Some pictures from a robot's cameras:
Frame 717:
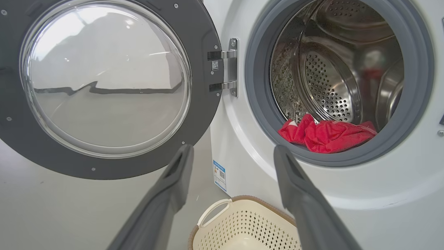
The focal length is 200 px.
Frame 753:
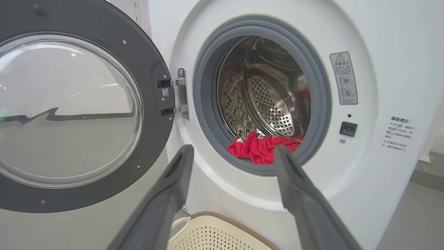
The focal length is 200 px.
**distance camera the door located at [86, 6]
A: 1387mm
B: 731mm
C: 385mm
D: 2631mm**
C: 385mm

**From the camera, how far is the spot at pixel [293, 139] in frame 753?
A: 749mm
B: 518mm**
B: 518mm

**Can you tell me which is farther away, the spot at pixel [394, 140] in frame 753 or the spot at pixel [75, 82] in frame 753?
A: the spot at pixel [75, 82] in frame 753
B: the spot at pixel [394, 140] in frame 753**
A: the spot at pixel [75, 82] in frame 753

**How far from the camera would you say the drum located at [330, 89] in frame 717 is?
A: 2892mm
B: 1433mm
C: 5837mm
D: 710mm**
D: 710mm

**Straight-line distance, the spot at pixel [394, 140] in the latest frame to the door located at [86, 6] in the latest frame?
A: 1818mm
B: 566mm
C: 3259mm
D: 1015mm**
B: 566mm

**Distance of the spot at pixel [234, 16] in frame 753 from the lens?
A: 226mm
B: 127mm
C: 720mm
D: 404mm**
D: 404mm

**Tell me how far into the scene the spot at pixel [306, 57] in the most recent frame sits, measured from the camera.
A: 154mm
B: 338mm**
B: 338mm

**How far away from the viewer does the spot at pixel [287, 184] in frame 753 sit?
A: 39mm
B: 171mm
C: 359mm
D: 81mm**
D: 81mm

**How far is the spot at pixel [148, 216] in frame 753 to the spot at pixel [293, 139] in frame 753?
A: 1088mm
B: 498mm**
B: 498mm

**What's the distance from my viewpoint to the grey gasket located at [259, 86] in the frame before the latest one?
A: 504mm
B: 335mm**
A: 504mm

